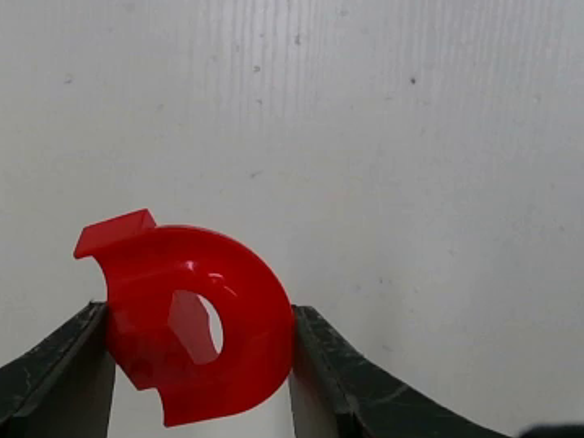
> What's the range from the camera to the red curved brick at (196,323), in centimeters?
13.8 centimeters
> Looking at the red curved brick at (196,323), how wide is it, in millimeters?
38 millimeters
